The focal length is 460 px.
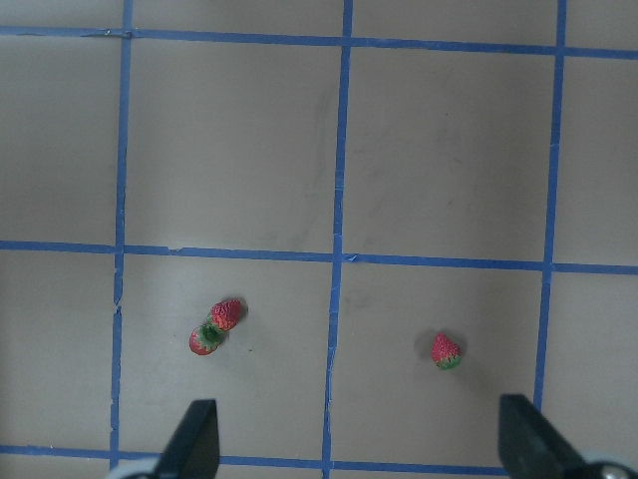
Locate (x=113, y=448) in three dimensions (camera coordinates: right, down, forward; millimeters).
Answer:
(-234, 234, 520)

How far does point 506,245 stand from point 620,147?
0.165 meters

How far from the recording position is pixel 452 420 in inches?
20.45

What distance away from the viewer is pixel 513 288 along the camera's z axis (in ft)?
1.690

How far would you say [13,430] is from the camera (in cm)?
51.6

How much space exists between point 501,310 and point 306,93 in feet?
1.062

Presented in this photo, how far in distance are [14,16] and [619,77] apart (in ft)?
2.193

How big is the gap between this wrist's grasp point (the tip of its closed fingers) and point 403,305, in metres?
0.365

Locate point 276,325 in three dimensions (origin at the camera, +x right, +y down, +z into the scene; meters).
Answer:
(-0.049, 0.094, 0.517)

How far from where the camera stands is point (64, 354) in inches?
20.27

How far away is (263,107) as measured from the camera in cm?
50.8

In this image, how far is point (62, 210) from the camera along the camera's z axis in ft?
1.676

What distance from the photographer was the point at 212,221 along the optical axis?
512mm

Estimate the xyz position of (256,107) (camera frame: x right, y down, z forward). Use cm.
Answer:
(-7.0, -14.7, 50.8)

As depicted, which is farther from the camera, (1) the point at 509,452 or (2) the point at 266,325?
(2) the point at 266,325

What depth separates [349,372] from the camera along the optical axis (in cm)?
51.8

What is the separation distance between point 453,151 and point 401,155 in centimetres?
5.7

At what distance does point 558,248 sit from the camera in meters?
0.513

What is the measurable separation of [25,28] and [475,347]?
61.0 cm

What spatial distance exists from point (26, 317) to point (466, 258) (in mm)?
493

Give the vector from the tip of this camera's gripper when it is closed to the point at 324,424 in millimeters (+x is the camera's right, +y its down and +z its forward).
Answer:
(-8, 148, 359)

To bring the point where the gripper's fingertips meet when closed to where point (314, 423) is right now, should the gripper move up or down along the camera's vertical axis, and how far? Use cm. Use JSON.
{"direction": "down", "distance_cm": 14.7}

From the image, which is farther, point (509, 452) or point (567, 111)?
point (567, 111)

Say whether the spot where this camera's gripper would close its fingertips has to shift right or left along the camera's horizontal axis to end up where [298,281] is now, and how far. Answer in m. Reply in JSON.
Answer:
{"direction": "left", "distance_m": 0.037}

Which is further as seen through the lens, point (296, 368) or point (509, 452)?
point (296, 368)
